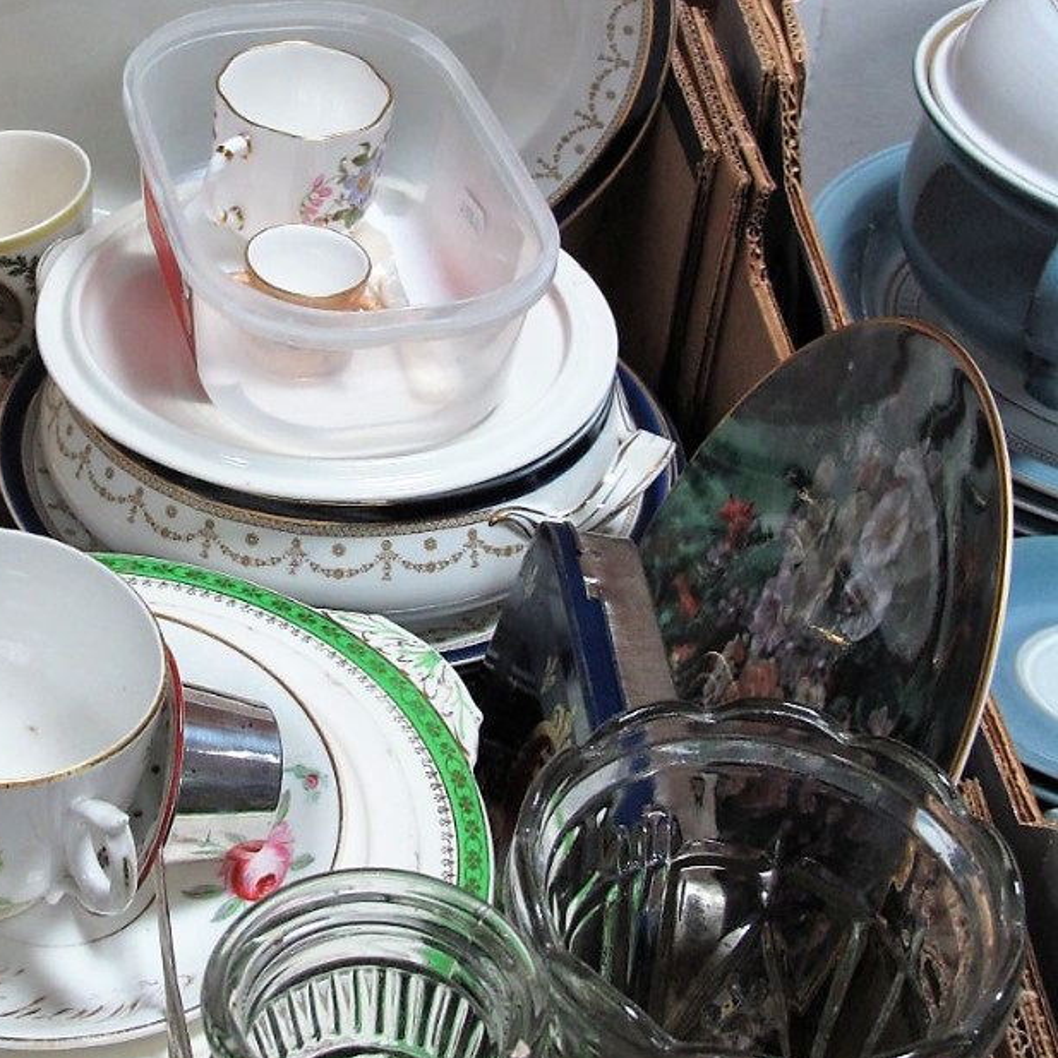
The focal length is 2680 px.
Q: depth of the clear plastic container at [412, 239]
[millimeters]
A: 948 mm
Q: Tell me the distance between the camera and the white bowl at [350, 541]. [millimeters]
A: 823 mm
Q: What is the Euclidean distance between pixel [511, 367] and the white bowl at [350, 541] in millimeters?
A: 87 mm
